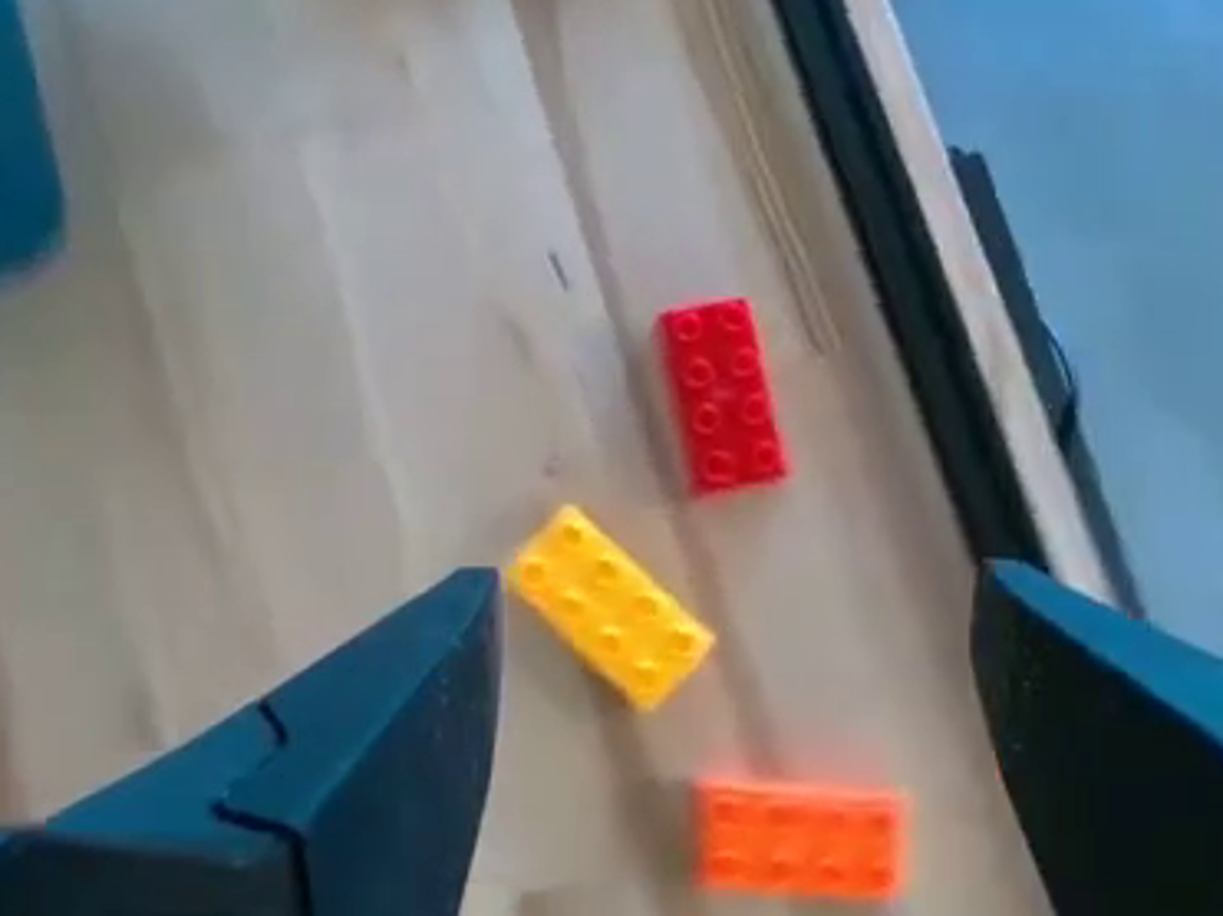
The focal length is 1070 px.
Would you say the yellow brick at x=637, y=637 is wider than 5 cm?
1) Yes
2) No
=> 2)
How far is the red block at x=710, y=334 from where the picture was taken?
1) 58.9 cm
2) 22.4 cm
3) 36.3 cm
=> 3)
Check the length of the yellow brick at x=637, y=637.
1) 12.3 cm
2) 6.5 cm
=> 2)
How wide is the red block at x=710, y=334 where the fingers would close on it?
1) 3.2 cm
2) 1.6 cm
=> 1)
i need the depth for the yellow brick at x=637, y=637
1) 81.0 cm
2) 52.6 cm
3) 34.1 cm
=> 3)
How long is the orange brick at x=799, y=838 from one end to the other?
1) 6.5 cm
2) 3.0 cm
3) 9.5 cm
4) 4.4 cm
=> 1)
